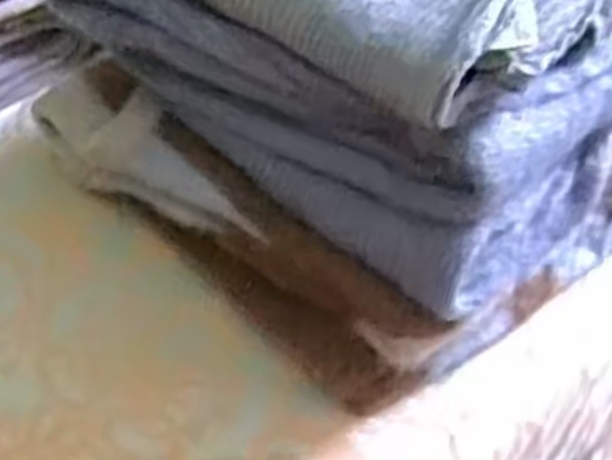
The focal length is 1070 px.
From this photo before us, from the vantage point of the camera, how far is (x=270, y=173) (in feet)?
2.09

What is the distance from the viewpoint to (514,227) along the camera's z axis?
0.64 metres

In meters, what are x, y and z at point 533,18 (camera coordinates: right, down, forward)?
(0.112, -0.105, 0.571)

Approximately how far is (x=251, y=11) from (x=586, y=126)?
203 millimetres

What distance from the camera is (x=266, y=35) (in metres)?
0.60

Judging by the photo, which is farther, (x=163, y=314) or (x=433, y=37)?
(x=163, y=314)

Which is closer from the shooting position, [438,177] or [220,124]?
[438,177]

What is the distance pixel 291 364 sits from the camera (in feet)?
2.22

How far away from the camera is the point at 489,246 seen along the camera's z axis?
2.059 ft

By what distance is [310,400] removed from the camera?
662mm

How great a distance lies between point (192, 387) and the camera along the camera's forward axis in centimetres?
66.1

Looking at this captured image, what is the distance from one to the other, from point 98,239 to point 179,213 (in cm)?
6.8

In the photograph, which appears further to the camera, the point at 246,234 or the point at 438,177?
the point at 246,234

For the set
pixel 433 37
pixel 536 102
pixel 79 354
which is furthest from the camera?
pixel 79 354

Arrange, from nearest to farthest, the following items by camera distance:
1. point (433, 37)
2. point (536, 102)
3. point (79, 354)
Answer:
point (433, 37), point (536, 102), point (79, 354)

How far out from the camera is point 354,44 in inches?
22.41

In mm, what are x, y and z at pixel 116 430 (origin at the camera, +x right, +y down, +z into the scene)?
(-115, 122, 635)

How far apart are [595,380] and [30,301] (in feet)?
1.28

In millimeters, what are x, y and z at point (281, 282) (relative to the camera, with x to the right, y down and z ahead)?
(-15, 33, 662)

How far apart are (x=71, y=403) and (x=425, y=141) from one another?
0.869 feet

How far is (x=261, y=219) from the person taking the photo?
663mm

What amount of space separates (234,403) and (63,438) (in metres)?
0.11

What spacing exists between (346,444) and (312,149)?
0.587 feet
